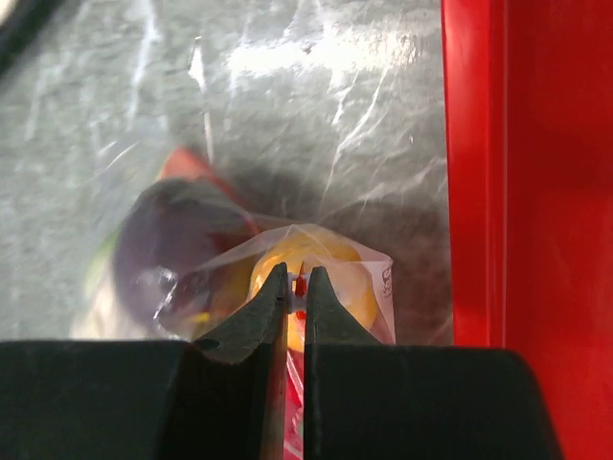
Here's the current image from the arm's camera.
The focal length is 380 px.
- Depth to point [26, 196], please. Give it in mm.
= 361
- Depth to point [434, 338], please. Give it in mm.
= 246
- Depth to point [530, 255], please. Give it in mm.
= 197
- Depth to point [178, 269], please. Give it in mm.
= 196
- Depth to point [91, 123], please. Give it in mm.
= 290
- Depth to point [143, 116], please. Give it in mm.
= 268
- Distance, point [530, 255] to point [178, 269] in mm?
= 185
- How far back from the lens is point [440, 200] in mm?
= 210
